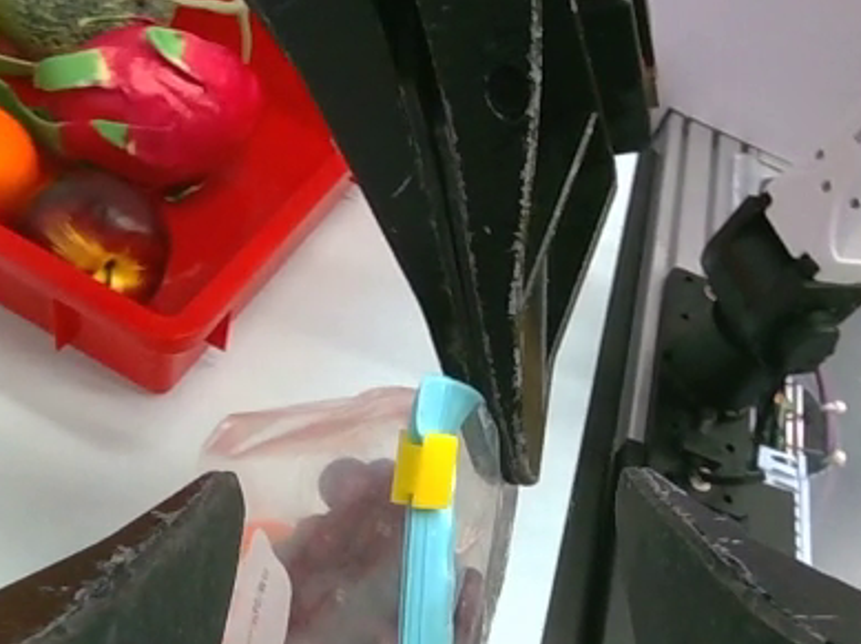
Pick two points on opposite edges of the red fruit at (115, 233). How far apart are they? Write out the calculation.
Real size ≈ 6.8 cm
Opposite edges: (46, 190), (165, 264)
Apparent size = √((165 - 46)² + (264 - 190)²) = 140 px
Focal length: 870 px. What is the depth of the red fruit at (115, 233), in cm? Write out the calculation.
Depth = focal length · real size / apparent size = 870 · 6.8 / 140 = 42.3 cm
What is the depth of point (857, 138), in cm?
41.5
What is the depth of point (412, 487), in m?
0.163
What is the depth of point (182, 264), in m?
0.519
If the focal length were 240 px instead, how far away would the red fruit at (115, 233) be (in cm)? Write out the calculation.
Depth = focal length · real size / apparent size = 240 · 6.8 / 140 = 11.7 cm
